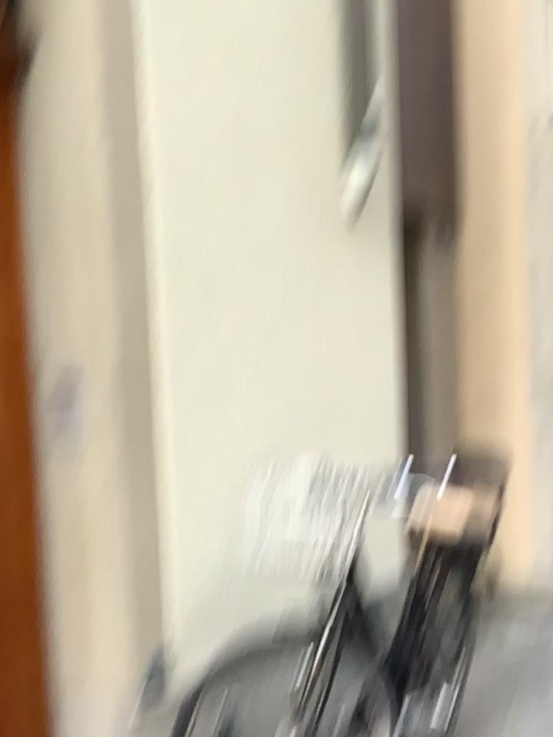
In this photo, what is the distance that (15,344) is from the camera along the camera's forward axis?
3216 millimetres

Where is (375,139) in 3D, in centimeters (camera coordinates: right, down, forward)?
(38, -88, 461)

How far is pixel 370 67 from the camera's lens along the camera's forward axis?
14.9ft

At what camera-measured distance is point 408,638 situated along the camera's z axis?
4326mm

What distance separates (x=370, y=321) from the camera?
4606mm

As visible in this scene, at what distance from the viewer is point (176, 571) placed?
3334mm

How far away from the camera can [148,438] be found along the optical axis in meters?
3.17

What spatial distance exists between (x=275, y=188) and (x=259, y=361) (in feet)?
1.90

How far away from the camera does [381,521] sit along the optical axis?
453 cm

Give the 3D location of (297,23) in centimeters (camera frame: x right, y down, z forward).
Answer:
(8, -116, 409)

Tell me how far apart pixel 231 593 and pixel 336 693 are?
3.13 ft

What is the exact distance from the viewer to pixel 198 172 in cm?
351

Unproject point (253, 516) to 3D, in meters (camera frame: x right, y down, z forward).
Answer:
(-0.07, 0.45, 3.59)

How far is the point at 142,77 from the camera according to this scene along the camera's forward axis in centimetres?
321
